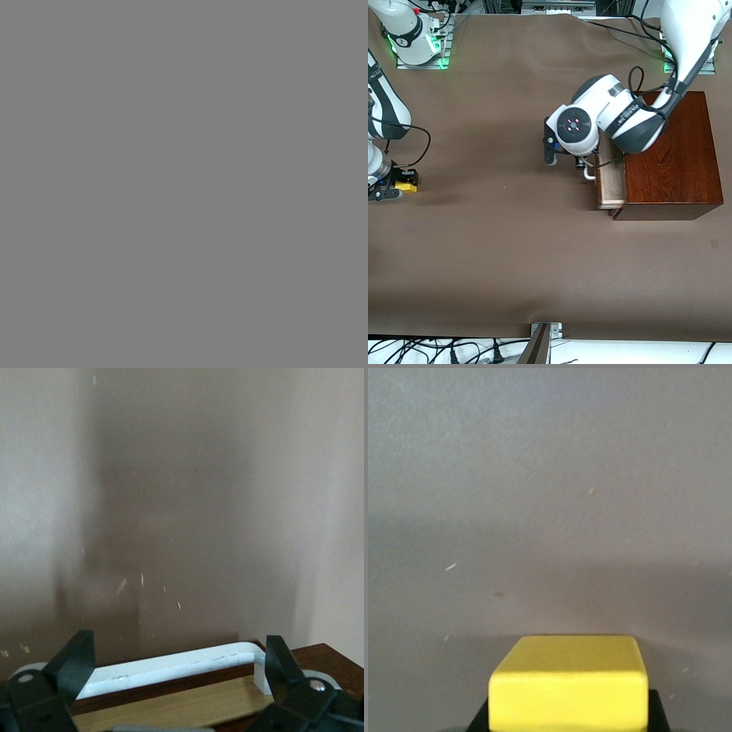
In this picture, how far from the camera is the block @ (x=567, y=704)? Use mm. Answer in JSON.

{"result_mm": 118}

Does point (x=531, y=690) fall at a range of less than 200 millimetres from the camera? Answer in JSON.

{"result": true}

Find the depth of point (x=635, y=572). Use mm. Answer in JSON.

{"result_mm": 160}

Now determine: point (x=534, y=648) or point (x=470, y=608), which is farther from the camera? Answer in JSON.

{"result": "point (x=470, y=608)"}

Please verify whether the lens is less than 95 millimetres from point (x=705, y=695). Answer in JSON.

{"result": false}

